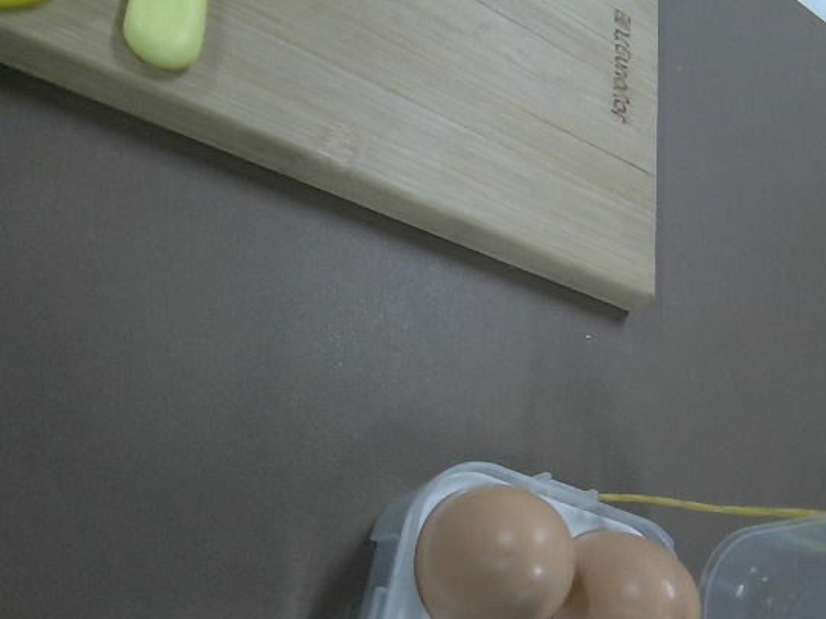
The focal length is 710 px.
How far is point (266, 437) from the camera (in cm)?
21.7
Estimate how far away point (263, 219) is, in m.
0.239
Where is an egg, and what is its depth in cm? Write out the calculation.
Location: (493, 557)
Endpoints: (414, 567), (572, 557)
Size in the image = sqrt((572 - 414)^2 + (567 - 557)^2) = 158 px
Actual size: about 4.3 cm
Depth = focal length * actual size / size in the image = 710 * 4.3 / 158 = 19.3 cm
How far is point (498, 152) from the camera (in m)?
0.281
